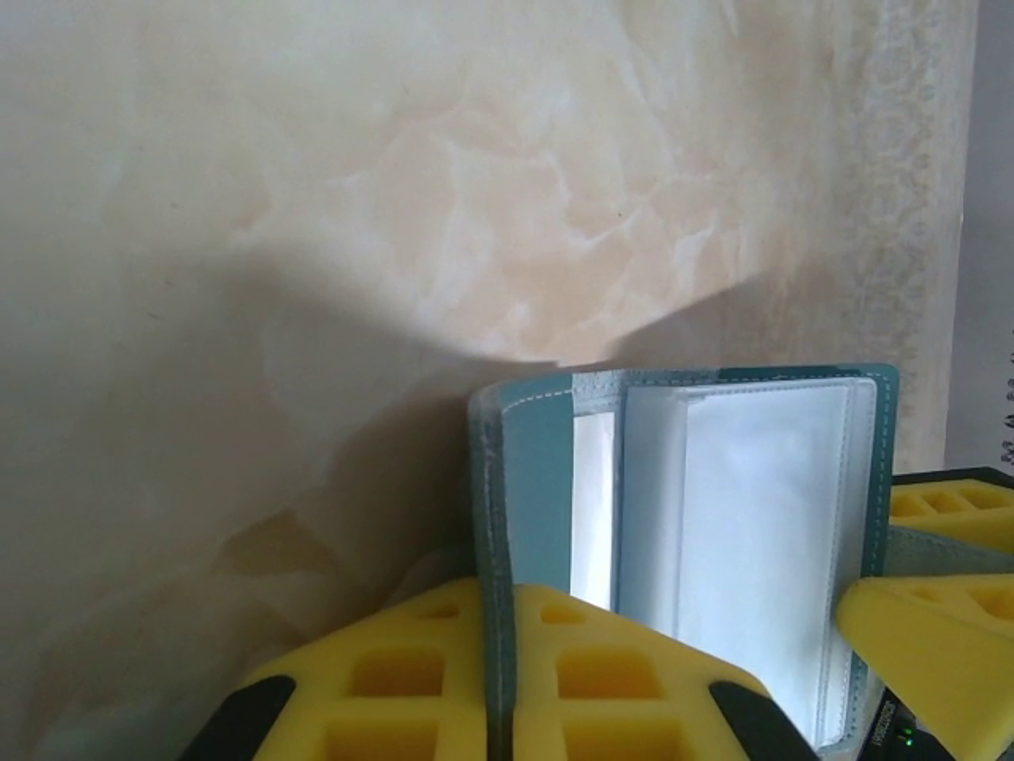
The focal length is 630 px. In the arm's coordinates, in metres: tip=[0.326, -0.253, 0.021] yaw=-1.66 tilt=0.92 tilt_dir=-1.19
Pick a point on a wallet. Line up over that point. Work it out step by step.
Wallet: pixel (702, 503)
Spot straight below the gripper: (474, 603)
Error right in the image: about 0.048 m
Error up in the image: about 0.008 m
Image right, in the arm's axes = (cos(yaw), sin(yaw)) = (cos(-1.66), sin(-1.66)) = (-0.089, -0.996)
Image up, in the arm's axes = (-sin(yaw), cos(yaw)) = (0.996, -0.089)
Move = error right * image right + error up * image up = 0.048 * (-0.089, -0.996) + 0.008 * (0.996, -0.089) = (0.004, -0.049) m
New position = tip + move = (0.326, -0.253) + (0.004, -0.049) = (0.330, -0.302) m
Length of the move = sqrt(0.004^2 + (-0.049)^2) = 0.049 m
Lined up to begin with (within 0.02 m)? 0.049 >= 0.02, so no
